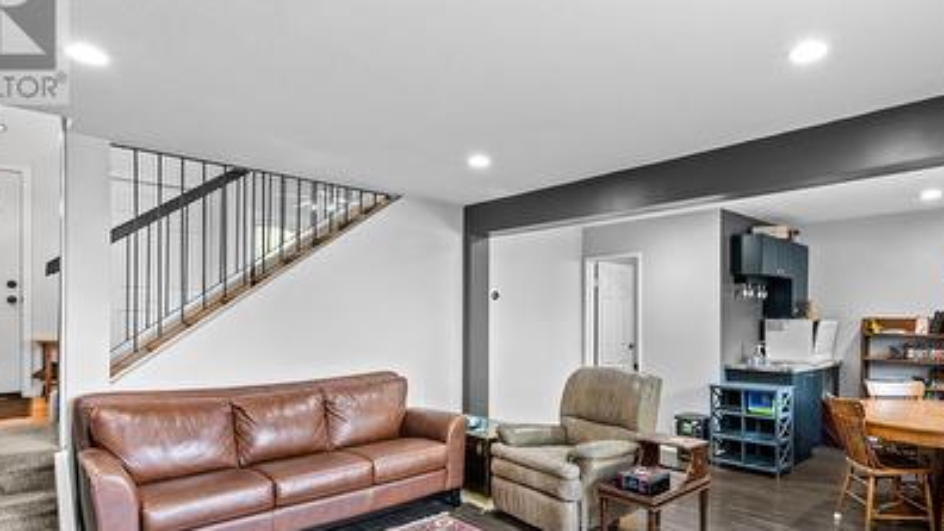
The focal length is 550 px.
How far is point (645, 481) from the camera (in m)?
3.23
